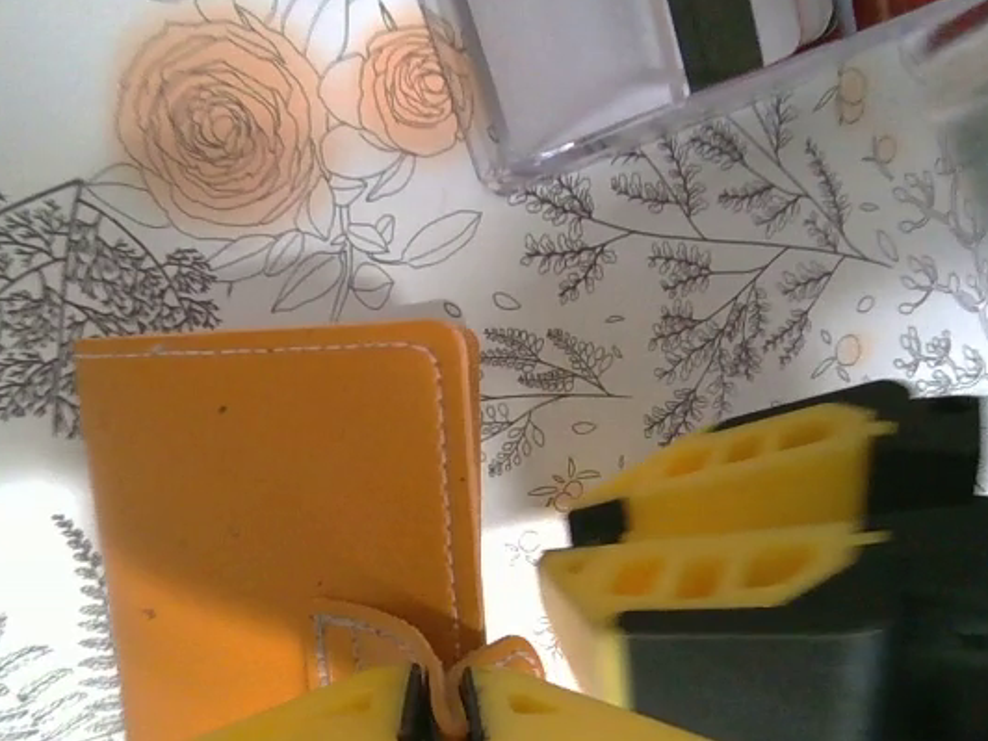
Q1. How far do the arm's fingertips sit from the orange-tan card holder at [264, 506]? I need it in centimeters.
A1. 4.1

